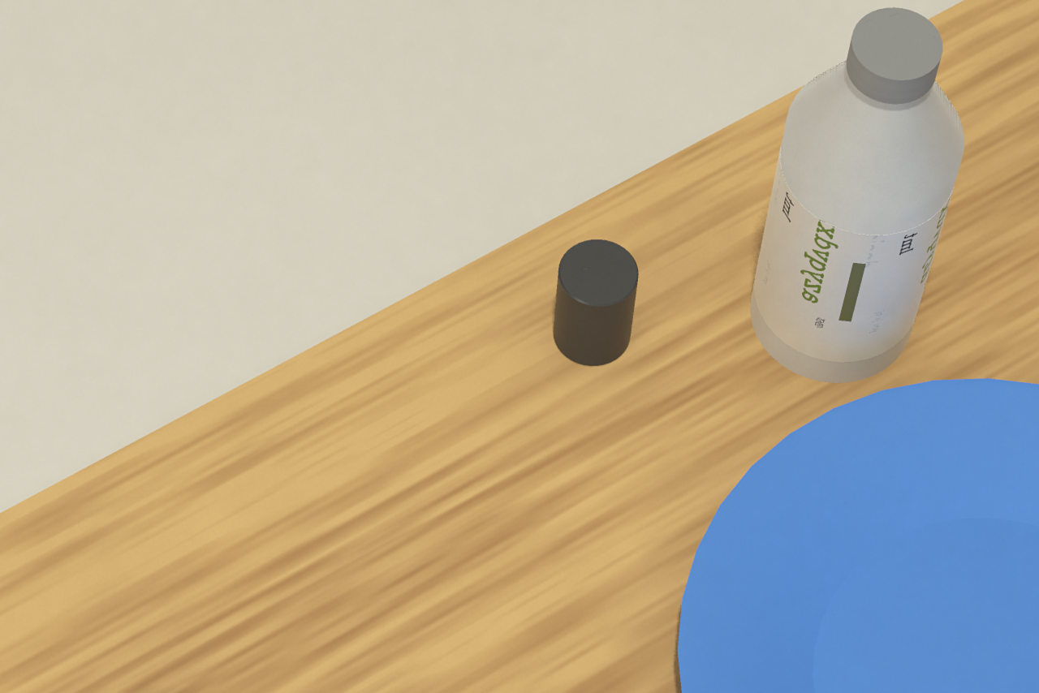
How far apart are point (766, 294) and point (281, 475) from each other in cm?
18.9

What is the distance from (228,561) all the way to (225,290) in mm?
115

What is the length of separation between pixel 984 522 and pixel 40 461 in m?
0.341

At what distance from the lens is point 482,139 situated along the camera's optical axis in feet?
3.594

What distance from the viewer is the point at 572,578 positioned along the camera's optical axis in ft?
3.265

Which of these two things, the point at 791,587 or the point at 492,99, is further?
the point at 492,99

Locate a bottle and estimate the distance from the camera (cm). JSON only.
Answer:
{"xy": [858, 204], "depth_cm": 94.4}

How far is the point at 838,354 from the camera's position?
3.360 ft

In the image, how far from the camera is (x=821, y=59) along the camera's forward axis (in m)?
1.122

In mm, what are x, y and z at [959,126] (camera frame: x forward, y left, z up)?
(957, -150, 75)

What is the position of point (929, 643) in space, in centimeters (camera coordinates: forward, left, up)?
(98.2, -14.4, -10.4)

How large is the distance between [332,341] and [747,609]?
0.188 m

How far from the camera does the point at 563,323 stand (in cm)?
102.6

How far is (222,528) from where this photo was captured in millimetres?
1001

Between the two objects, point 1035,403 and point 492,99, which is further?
point 492,99

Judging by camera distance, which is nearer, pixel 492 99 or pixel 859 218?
pixel 859 218

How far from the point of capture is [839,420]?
1010 millimetres

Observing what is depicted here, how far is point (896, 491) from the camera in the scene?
1.008 metres
